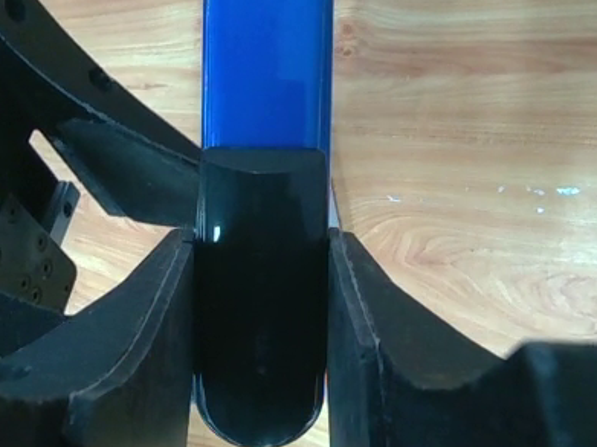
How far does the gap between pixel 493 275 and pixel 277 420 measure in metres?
0.183

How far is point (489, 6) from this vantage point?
27.3cm

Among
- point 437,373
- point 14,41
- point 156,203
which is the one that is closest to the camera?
point 437,373

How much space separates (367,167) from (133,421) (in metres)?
0.252

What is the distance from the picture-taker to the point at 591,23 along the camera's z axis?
25.1 cm

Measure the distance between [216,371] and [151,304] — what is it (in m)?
0.036

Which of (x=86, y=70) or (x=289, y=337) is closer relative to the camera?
(x=289, y=337)

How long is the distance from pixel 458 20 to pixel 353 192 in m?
0.097

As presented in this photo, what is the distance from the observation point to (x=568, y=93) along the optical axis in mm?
261

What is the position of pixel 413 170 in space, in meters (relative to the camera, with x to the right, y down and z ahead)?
(0.053, -0.025, 0.309)

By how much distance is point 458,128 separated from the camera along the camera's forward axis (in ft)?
0.955

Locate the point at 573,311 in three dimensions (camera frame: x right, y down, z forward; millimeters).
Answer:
(111, 35, 277)

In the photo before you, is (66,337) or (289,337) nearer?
(66,337)

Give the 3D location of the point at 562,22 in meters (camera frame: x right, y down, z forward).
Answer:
(0.103, -0.079, 0.257)

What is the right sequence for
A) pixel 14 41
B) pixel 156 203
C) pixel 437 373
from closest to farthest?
pixel 437 373, pixel 14 41, pixel 156 203

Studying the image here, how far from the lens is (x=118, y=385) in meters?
0.073

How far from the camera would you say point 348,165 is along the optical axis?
0.329m

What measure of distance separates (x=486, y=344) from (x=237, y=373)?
7.70 inches

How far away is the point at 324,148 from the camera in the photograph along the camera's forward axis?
0.135 m

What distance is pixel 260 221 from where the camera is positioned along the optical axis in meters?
0.129

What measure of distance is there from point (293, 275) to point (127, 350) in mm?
52

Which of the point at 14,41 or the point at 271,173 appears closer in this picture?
the point at 271,173

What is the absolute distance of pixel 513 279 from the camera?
289 mm
